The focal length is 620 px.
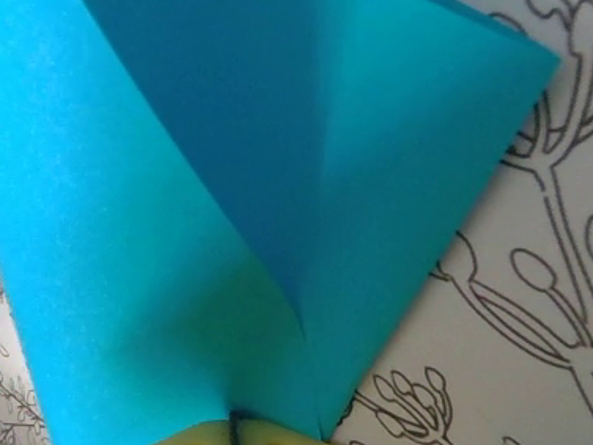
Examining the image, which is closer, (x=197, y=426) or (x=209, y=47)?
(x=209, y=47)

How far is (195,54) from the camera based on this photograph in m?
0.065

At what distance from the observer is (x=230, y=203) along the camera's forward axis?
0.070 metres

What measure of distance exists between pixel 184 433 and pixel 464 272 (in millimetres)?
44

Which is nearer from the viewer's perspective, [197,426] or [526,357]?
[526,357]

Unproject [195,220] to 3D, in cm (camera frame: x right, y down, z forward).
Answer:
(-1.2, 0.0, 7.3)

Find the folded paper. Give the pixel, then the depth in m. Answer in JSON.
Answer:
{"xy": [194, 202], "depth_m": 0.072}

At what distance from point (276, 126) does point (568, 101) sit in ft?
0.089

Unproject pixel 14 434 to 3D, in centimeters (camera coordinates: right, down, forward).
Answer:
(-7.4, 5.6, 15.3)

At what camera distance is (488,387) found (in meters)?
0.067

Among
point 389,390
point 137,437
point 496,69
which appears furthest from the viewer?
point 137,437

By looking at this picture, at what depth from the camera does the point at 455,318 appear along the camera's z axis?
67 millimetres

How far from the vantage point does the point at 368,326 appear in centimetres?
7.1

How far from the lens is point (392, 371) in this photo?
0.074 metres

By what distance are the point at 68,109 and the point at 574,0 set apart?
0.054 meters

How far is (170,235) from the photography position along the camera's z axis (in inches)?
2.99

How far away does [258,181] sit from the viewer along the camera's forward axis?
6.8 cm
